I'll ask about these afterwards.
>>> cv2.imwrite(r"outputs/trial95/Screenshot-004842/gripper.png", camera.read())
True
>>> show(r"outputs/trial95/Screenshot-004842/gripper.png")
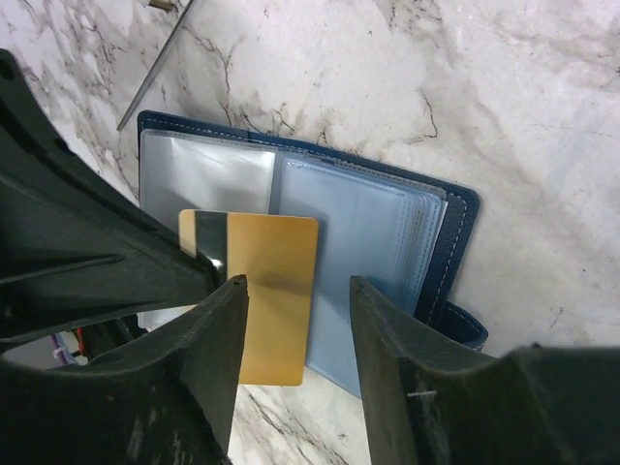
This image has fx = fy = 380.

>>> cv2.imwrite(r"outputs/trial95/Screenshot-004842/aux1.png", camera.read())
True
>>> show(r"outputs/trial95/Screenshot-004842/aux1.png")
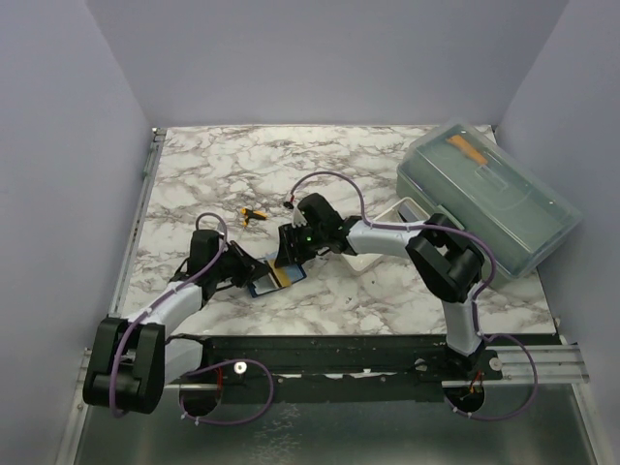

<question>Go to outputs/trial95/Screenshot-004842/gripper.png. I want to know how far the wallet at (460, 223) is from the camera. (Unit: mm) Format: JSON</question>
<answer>{"value_mm": 128}</answer>
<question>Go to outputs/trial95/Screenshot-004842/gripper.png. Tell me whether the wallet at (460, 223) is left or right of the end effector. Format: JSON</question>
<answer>{"value": "right"}</answer>
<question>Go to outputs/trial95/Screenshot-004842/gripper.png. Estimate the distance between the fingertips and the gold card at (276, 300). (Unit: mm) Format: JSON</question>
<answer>{"value_mm": 16}</answer>
